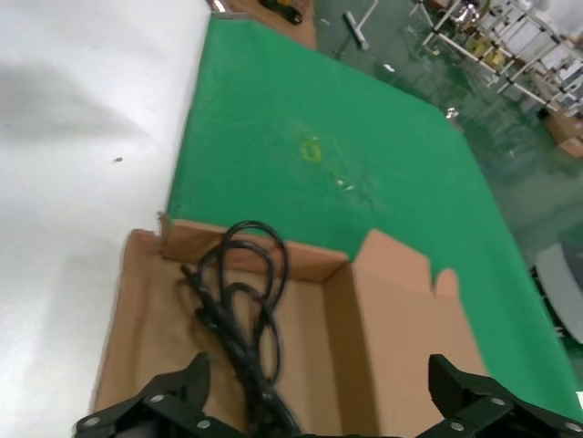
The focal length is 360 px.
Input: What's the distance between the cardboard floor seen at (x=310, y=365) and the spot at (x=513, y=212)?
Output: 288.1cm
Input: What's the spatial distance between the spot at (x=345, y=241) and the spot at (x=277, y=74)?
Output: 31.3cm
Input: Compute the norm of the vector from the spot at (x=453, y=235) to the spot at (x=128, y=271).
Output: 49.0cm
Input: In the actual world, the spot at (x=80, y=395) is how far from the spot at (x=113, y=104)?
Output: 30.2cm
Input: For this photo, is the spot at (x=513, y=212) or the cardboard floor seen at (x=310, y=365) closer to the camera?
Output: the cardboard floor seen at (x=310, y=365)
Input: How far away does the spot at (x=80, y=395) sit from the point where this was shot?
Output: 24.7cm
Input: Compute the depth of the spot at (x=345, y=241) in camera coordinates.
Output: 44.9cm
